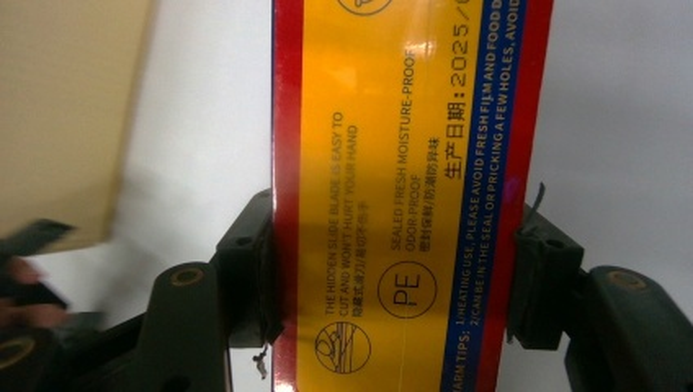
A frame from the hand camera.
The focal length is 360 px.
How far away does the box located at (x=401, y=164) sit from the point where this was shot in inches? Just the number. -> 3.0
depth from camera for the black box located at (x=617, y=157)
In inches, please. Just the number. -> not visible
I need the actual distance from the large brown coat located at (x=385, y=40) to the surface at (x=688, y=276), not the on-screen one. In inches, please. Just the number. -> not visible
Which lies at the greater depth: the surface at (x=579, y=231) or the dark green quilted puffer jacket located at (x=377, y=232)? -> not in the image
